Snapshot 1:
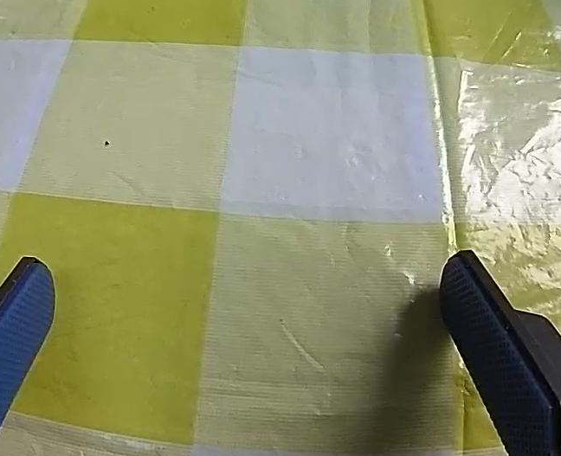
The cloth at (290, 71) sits 15 cm from the camera.
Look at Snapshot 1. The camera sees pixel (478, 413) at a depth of 11 cm.
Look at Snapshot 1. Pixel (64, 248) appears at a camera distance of 13 cm.
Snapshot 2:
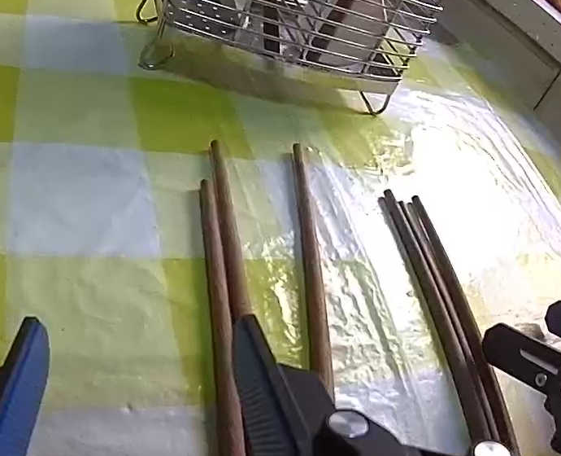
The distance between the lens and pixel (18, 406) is 8 cm.
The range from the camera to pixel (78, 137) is 20 cm.
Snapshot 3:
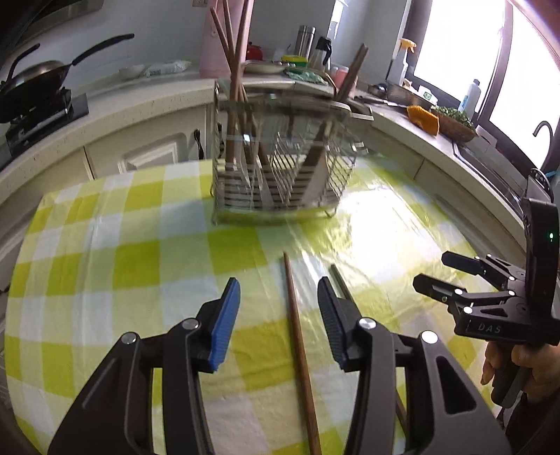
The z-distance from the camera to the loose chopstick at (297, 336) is 17 cm.
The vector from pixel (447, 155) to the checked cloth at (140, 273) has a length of 60 cm.
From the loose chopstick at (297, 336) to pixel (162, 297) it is 13 cm.
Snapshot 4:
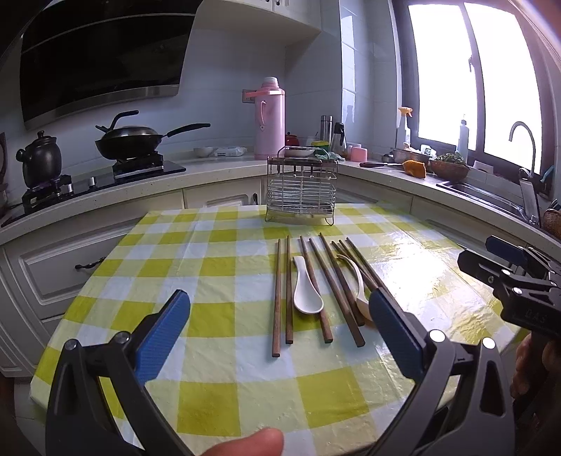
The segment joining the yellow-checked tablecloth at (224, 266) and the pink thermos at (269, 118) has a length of 68 cm.
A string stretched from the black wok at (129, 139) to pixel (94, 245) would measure 38 cm.
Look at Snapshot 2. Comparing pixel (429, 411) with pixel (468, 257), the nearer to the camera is pixel (429, 411).
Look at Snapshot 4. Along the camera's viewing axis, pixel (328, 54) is 91 cm out.
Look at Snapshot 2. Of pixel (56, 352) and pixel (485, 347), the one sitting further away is pixel (485, 347).
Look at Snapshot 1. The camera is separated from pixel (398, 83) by 15 cm.
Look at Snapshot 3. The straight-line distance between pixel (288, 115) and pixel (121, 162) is 40 cm.
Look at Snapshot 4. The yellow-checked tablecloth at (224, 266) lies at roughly 34 cm from the camera.
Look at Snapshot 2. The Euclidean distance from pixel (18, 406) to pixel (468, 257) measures 24 cm.
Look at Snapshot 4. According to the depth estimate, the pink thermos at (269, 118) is 79 cm from the camera.
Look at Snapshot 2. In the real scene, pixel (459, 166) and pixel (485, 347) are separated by 16 cm, point to point.
